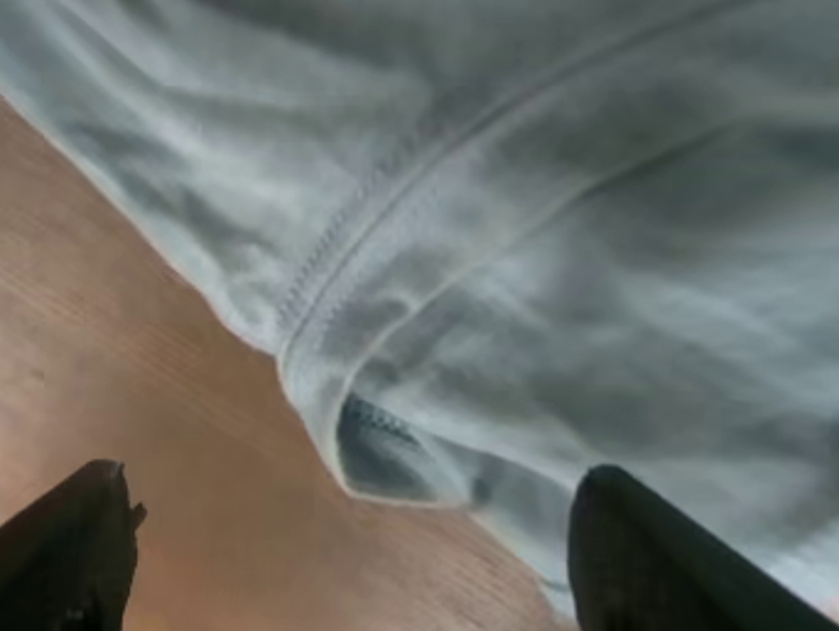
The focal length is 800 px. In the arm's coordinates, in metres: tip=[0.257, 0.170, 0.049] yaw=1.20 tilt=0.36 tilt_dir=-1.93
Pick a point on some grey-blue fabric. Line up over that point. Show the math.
Grey-blue fabric: pixel (589, 79)
Going straight down, the gripper lands at: (466, 273)
Gap right in the picture ≈ 0.017 m
Gap up in the picture ≈ 0.038 m
Picture right, in the arm's axes = (cos(yaw), sin(yaw)) = (cos(1.20), sin(1.20)) = (0.362, 0.932)
Picture up, in the arm's axes = (-sin(yaw), cos(yaw)) = (-0.932, 0.362)
Move = gap right × picture right + gap up × picture up = 0.017 × (0.362, 0.932) + 0.038 × (-0.932, 0.362) = (-0.029, 0.030) m
New position = tip + move = (0.257, 0.170) + (-0.029, 0.030) = (0.228, 0.200) m
Length of the move = √((-0.029)² + 0.030²) = 0.042 m
Lined up already (within 0.02 m)? 0.042 ≥ 0.02, so no
